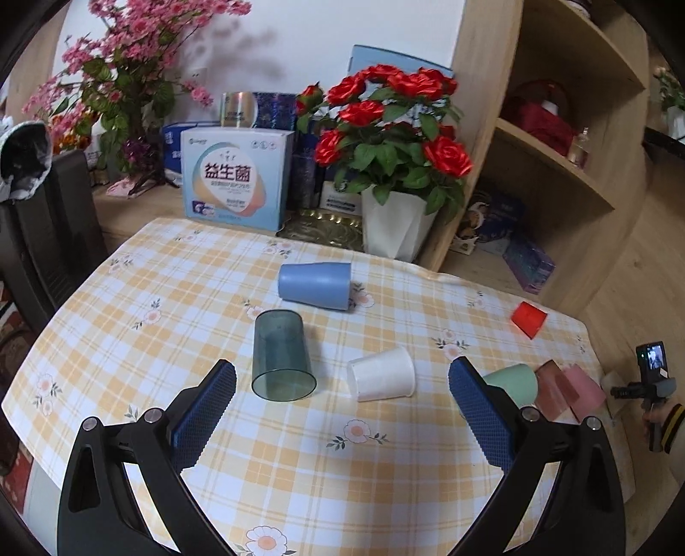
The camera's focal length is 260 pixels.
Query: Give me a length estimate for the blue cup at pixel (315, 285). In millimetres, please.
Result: 108 millimetres
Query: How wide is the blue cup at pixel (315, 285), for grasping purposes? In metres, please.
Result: 0.065 metres
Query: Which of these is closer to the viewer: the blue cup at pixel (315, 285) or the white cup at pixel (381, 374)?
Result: the white cup
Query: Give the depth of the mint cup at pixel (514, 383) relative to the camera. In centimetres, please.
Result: 27.7 centimetres
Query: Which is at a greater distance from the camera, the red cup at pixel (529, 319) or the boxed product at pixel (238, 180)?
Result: the boxed product
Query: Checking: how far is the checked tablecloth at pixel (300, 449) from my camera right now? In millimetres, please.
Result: 240 millimetres
